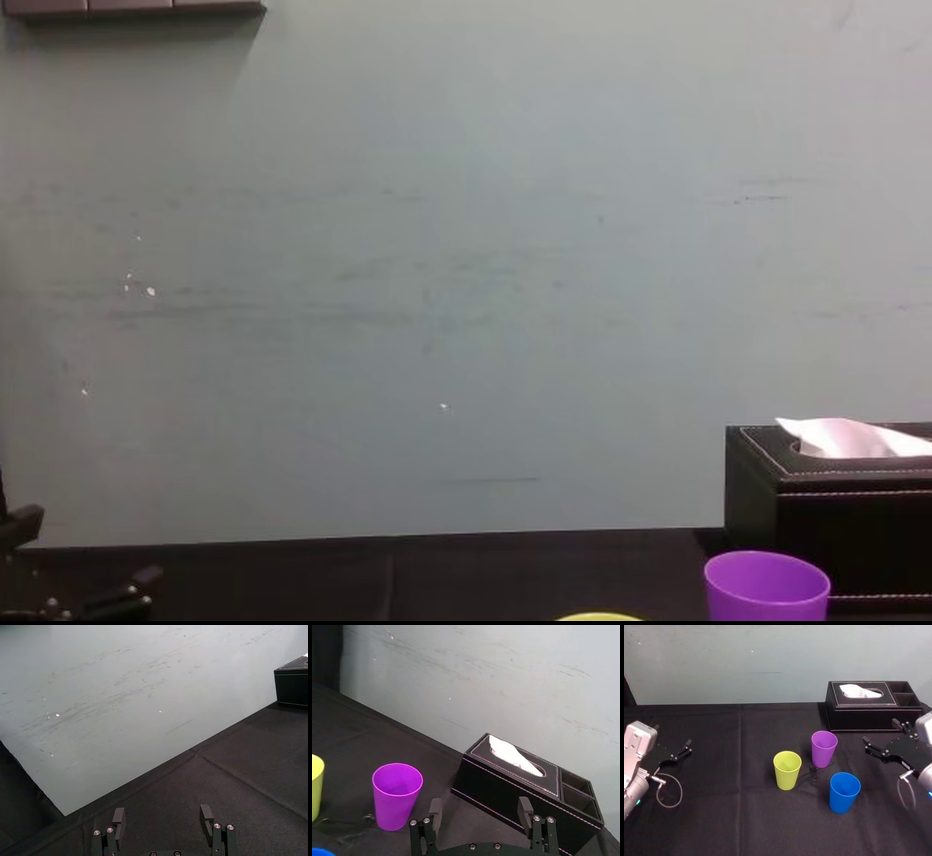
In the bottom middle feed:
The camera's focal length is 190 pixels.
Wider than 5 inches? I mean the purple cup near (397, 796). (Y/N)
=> N
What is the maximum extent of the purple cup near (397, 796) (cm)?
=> 9.3 centimeters
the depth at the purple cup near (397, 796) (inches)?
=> 8.9 inches
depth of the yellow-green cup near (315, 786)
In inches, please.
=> 8.6 inches
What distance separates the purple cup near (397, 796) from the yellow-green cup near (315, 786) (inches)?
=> 3.7 inches
